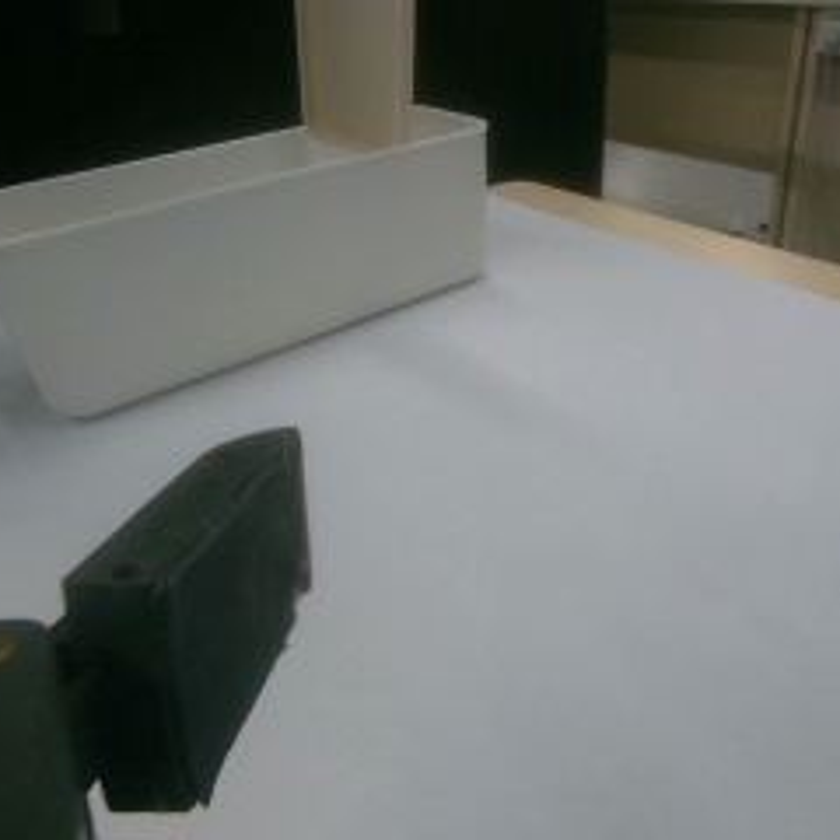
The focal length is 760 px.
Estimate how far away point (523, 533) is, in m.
0.29
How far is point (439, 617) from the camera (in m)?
0.26
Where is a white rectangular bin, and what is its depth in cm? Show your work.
Location: (169, 264)
Edges: (0, 311), (480, 212)
Size in pixels = √((480 - 0)² + (311 - 212)²) = 490 px
Physical size ≈ 25.3 cm
Distance from the camera = focal length · physical size / size in pixels = 760 · 25.3 / 490 = 39.2 cm
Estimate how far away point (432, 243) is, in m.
0.45
